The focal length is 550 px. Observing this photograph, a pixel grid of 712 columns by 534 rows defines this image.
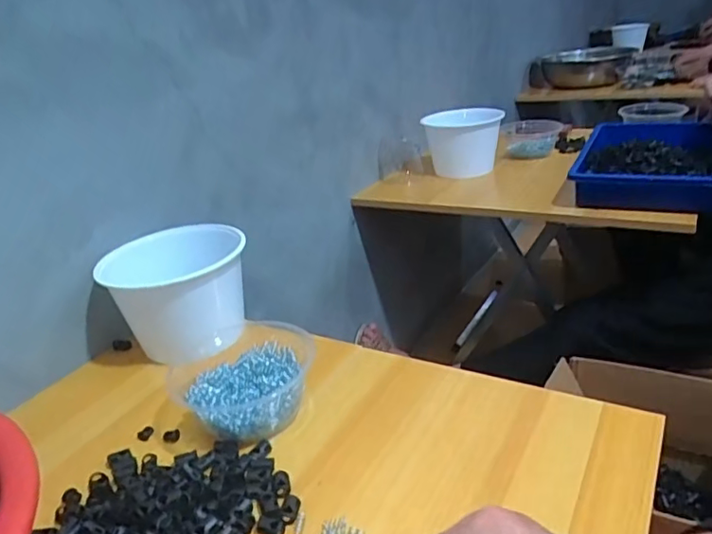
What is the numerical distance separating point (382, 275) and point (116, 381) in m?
1.091

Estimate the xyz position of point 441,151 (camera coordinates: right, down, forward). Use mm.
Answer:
(185, -249, 1189)

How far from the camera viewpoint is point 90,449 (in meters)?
0.509

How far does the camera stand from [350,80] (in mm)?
1049

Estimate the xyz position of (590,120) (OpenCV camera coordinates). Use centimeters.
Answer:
(86.3, -53.9, 202.7)

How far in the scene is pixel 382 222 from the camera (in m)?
1.495

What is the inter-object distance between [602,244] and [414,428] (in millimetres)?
926

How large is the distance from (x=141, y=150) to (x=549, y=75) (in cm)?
156.9

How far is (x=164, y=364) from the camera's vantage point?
0.627 meters

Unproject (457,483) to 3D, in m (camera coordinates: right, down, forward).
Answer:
(0.079, 0.168, 0.426)

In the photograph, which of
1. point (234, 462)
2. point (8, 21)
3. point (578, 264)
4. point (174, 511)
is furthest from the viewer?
point (578, 264)

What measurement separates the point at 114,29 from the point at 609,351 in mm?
879

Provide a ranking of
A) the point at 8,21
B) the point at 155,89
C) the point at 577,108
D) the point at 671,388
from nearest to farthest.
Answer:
the point at 8,21
the point at 155,89
the point at 671,388
the point at 577,108

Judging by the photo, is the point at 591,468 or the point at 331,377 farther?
the point at 331,377

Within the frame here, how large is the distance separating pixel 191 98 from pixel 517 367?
719mm

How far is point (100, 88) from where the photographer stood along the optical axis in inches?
24.38

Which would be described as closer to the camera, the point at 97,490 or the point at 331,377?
the point at 97,490

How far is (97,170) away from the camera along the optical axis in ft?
2.066

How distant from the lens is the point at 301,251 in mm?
997

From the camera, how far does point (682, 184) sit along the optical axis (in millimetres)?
830

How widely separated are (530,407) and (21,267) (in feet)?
1.751

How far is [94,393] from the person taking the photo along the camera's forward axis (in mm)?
600

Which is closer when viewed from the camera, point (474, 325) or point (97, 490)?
point (97, 490)
